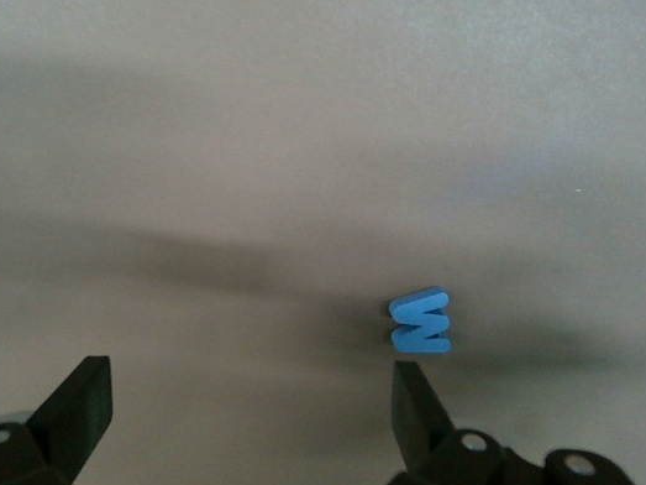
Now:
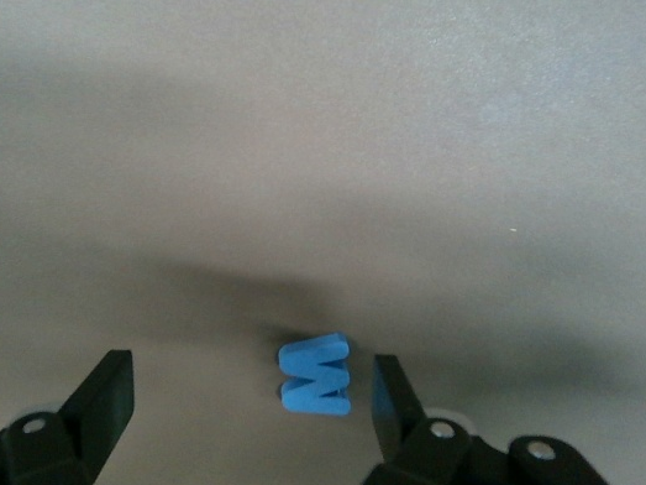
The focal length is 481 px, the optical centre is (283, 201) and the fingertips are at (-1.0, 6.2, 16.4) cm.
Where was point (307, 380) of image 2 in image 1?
[415, 326]
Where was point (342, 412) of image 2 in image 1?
[443, 350]
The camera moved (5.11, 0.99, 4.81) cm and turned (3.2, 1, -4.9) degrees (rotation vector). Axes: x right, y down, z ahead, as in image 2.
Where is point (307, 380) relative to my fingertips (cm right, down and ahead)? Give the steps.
In image 1: (415, 326)
Lens distortion: small
Corrected for the turn = (415, 326) rotated by (-3.2, -1, 4.9) degrees = (396, 365)
Disparity in x = 396 − 307 = 89 px
Pixels from centre = 396 − 283 = 113 px
Depth = (focal length × move right − pixels from centre × move ahead) / disparity = (481 × 5.11 − 113 × 4.81) / 89 = (2457.91 − 543.53) / 89 = 1914.38 / 89 = 21.5 cm
Right of the camera = (x − centre x) × depth / focal length = (307 − 283) × 21.5 / 481 = 1.1 cm
Down from the camera = (y − centre y) × depth / focal length = (380 − 201) × 21.5 / 481 = 8.0 cm
From the fingertips = (right, down, depth) − fingertips = (1.1, 8.0, 21.5) − (-1.0, 6.2, 16.4) = (2.1, 1.8, 5.1) cm
If I closed now, would that point be between the fingertips? no
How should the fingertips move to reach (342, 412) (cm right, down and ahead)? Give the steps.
In image 1: (443, 350)
Lens distortion: small
Corrected for the turn = (443, 350) rotated by (-3.2, -1, 4.9) degrees = (422, 392)
Disparity in x = 422 − 342 = 80 px
Pixels from centre = 422 − 283 = 139 px
Depth = (focal length × move right − pixels from centre × move ahead) / disparity = (481 × 5.11 − 139 × 4.81) / 80 = (2457.91 − 668.59) / 80 = 1789.32 / 80 = 22.4 cm
Right of the camera = (x − centre x) × depth / focal length = (342 − 283) × 22.4 / 481 = 2.7 cm
Down from the camera = (y − centre y) × depth / focal length = (412 − 201) × 22.4 / 481 = 9.8 cm
From the fingertips = (right, down, depth) − fingertips = (2.7, 9.8, 22.4) − (-1.0, 6.2, 16.4) = (3.7, 3.6, 6.0) cm
If I closed now, would that point be between the fingertips? no
